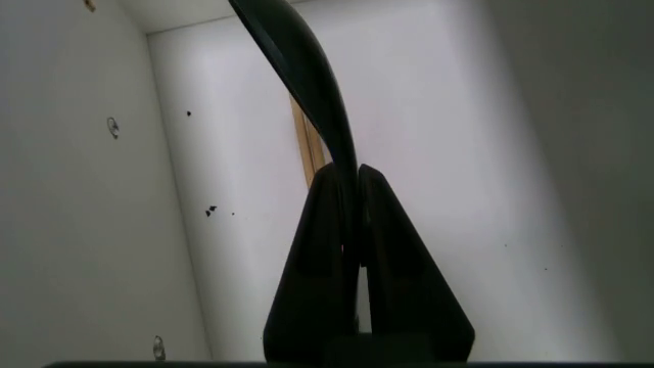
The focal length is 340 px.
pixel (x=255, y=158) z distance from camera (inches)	8.7
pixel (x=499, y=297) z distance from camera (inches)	8.1
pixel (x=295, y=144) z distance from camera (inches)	8.8
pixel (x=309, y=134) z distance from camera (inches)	8.8
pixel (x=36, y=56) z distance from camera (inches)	5.1
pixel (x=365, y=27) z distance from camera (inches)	9.4
